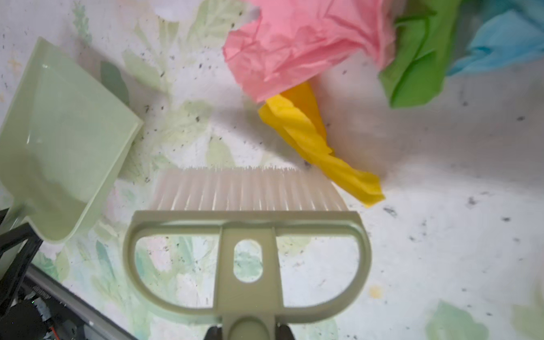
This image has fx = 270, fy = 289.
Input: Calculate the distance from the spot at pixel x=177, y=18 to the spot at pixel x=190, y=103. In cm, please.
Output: I'd say 5.3 centimetres.
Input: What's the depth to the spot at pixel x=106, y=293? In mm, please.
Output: I'd say 305 millimetres.
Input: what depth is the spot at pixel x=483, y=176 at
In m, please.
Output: About 0.133 metres.
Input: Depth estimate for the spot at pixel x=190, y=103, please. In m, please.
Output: The spot at pixel x=190, y=103 sits about 0.195 metres away.
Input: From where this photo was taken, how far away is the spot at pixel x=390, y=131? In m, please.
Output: Around 0.145 metres.
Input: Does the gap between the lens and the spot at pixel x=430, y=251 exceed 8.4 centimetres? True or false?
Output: True.
